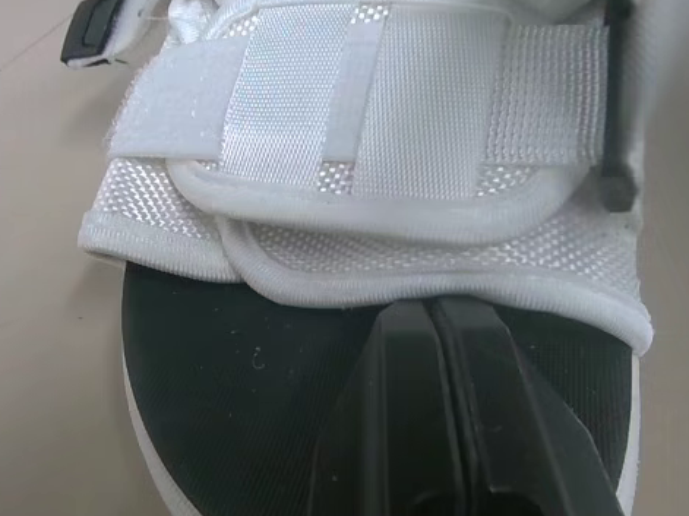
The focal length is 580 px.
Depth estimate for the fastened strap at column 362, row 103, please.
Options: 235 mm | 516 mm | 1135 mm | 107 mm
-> 107 mm
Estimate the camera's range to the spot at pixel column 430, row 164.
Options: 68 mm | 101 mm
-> 101 mm
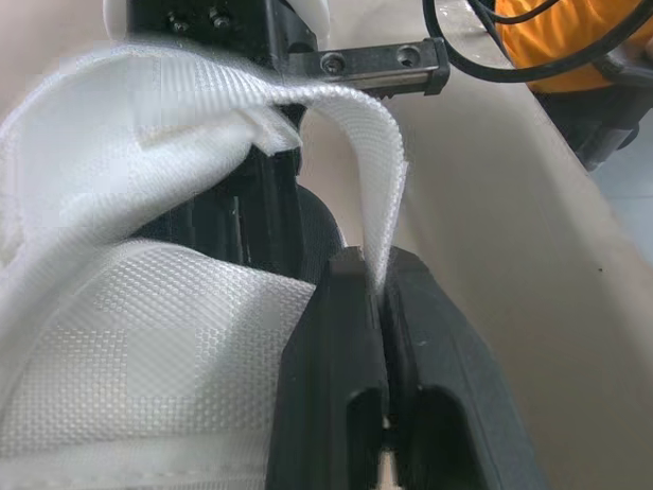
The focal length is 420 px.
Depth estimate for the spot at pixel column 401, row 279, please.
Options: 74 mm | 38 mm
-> 74 mm
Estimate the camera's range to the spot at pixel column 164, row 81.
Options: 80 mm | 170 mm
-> 80 mm
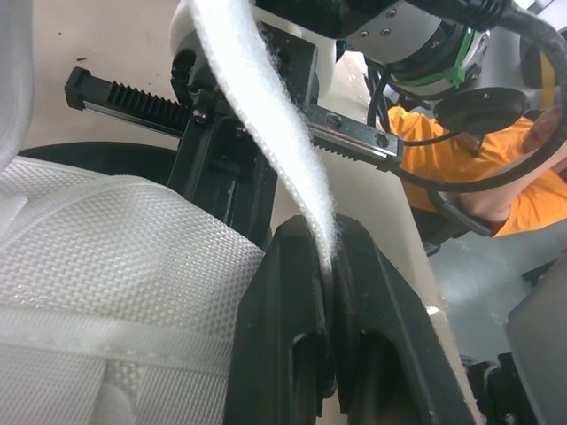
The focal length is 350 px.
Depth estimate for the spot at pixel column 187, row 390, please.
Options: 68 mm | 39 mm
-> 68 mm
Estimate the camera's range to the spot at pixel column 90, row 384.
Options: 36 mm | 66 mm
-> 66 mm
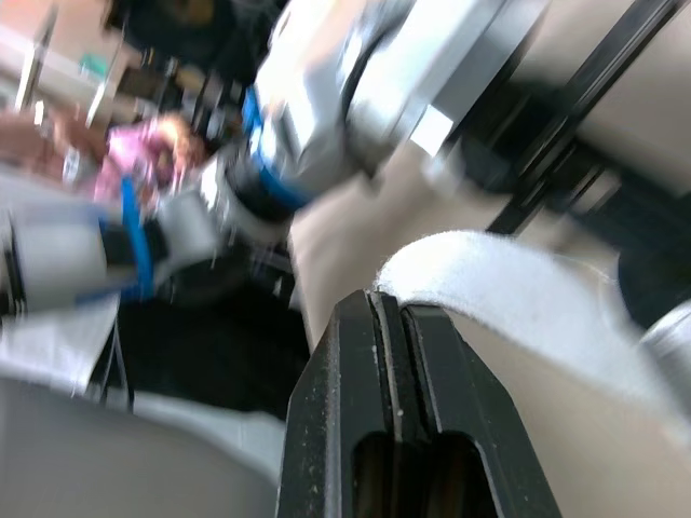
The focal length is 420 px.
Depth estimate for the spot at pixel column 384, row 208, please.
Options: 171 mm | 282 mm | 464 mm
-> 282 mm
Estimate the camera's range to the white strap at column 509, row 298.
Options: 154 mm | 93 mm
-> 93 mm
